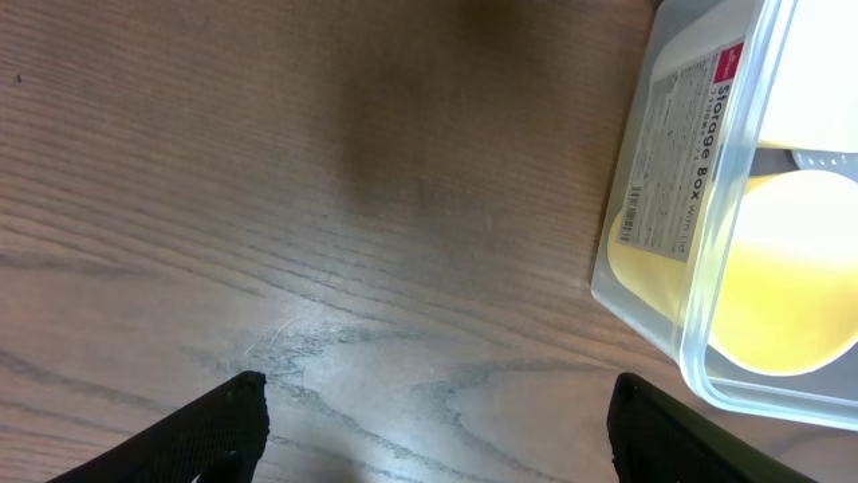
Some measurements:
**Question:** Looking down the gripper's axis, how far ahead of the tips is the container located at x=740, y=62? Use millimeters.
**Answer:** 86 mm

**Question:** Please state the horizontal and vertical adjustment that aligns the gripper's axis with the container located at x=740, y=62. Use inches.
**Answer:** right by 4.0 in; up by 2.5 in

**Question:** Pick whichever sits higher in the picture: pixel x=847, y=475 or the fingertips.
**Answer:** the fingertips

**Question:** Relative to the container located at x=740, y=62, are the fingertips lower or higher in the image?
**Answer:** lower

